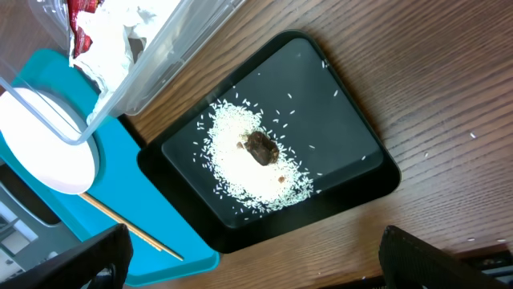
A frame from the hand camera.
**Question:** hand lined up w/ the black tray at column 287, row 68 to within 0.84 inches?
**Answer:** Nope.

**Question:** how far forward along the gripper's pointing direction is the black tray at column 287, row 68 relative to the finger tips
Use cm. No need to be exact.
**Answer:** Roughly 21 centimeters.

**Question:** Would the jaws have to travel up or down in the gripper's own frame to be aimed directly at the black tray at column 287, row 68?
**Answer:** Up.

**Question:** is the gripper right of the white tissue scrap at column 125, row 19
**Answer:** Yep.

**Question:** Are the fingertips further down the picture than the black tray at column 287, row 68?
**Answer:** Yep.

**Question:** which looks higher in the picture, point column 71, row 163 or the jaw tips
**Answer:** Point column 71, row 163.

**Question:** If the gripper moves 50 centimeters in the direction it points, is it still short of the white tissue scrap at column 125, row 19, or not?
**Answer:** Nope.

